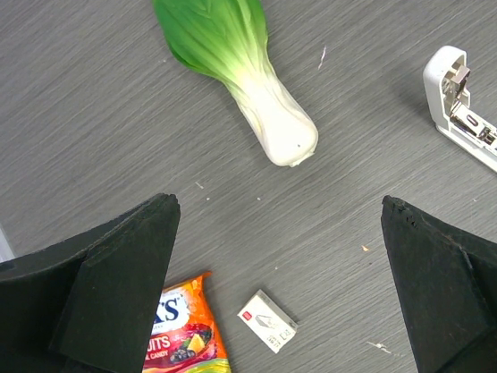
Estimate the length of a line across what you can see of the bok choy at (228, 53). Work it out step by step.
Real size ~ 7.8 cm
Edges: (193, 69), (267, 37)
Apparent size = sqrt((267 - 193)**2 + (69 - 37)**2) = 81 px
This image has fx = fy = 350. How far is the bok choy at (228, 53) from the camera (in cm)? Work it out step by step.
Depth = focal length * real size / apparent size = 350 * 7.8 / 81 = 33.7 cm
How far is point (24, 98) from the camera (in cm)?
42.1
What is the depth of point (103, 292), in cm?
8.7
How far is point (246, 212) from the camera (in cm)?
36.7
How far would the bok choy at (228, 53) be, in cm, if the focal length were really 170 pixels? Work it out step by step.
Depth = focal length * real size / apparent size = 170 * 7.8 / 81 = 16.4 cm
